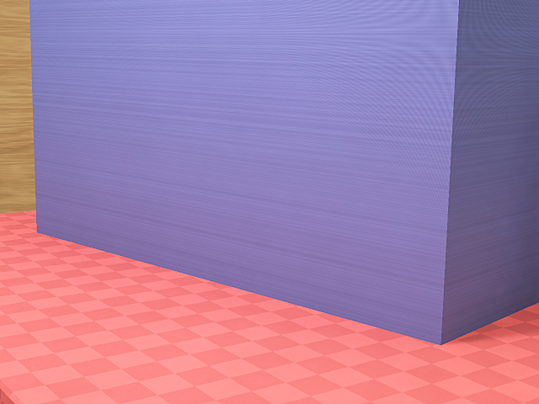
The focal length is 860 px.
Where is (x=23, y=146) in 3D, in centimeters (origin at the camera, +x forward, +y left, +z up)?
(308.9, 88.1, 19.7)

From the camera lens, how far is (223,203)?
0.575 m

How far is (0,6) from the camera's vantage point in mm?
2979

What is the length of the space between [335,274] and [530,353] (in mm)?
120

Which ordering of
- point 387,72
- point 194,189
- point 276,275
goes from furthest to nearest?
point 194,189
point 276,275
point 387,72

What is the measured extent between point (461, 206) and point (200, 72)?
0.672 feet

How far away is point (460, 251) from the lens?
0.472m

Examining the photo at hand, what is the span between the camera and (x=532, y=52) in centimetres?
50.4

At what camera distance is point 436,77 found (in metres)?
0.452

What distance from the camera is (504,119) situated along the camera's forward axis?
0.489 meters

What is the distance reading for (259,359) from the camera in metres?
0.444

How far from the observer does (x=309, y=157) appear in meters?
0.519

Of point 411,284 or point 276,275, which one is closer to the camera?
point 411,284

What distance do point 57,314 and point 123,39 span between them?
217 millimetres

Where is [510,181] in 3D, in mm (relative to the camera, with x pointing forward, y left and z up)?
(505, -141, 12)

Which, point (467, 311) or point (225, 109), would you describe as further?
point (225, 109)

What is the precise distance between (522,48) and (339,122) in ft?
0.369

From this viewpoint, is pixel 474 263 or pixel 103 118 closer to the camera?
pixel 474 263

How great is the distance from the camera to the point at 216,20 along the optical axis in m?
0.559

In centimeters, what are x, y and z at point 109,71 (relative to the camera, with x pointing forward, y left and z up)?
(64.3, 11.9, 9.8)

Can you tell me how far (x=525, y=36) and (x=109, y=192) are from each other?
328mm

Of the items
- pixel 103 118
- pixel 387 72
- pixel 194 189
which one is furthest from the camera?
pixel 103 118

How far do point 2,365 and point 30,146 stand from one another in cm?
278.0
